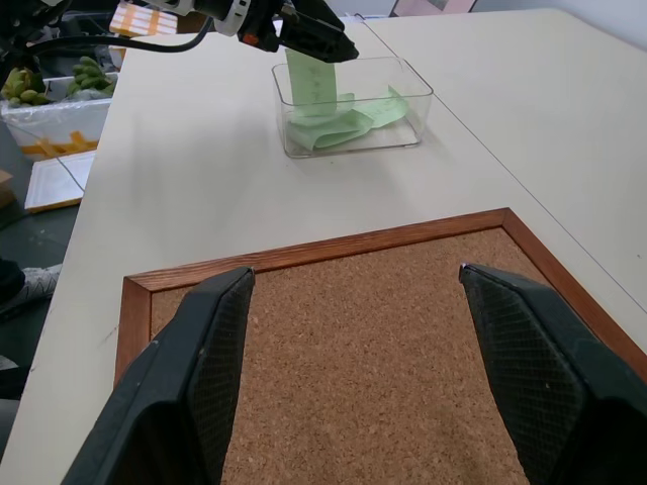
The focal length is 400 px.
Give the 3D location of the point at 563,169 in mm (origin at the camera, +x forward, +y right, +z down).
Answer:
(376, 232, -69)

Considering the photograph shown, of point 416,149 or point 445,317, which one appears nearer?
point 445,317

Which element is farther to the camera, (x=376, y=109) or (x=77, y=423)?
(x=376, y=109)

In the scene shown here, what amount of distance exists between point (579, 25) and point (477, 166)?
1.807 ft

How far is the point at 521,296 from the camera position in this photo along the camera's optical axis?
2.95 inches

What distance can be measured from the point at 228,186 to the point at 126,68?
1.119 ft

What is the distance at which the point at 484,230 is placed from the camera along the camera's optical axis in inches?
11.65

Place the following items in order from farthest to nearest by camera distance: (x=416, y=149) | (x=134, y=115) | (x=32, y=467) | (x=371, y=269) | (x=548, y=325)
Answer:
1. (x=134, y=115)
2. (x=416, y=149)
3. (x=371, y=269)
4. (x=32, y=467)
5. (x=548, y=325)

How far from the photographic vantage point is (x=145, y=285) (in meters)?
0.265

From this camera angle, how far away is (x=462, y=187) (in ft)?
1.165

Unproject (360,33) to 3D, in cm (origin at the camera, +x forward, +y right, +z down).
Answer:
(65.9, 6.7, -34.8)

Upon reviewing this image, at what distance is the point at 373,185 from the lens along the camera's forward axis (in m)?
0.359

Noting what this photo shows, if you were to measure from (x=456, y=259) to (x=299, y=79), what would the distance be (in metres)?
0.238

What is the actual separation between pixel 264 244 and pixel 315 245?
45mm

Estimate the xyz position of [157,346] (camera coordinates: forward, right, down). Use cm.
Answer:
(6.5, -2.7, 1.7)

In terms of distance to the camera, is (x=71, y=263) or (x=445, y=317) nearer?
(x=445, y=317)

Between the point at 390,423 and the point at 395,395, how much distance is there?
0.015 metres

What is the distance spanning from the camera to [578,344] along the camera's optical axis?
0.208ft

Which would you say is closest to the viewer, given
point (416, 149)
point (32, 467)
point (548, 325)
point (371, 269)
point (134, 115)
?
point (548, 325)

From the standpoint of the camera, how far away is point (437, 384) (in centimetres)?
21.0

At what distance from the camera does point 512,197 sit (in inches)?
13.51

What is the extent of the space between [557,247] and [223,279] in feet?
0.956

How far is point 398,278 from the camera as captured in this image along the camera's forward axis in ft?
0.863
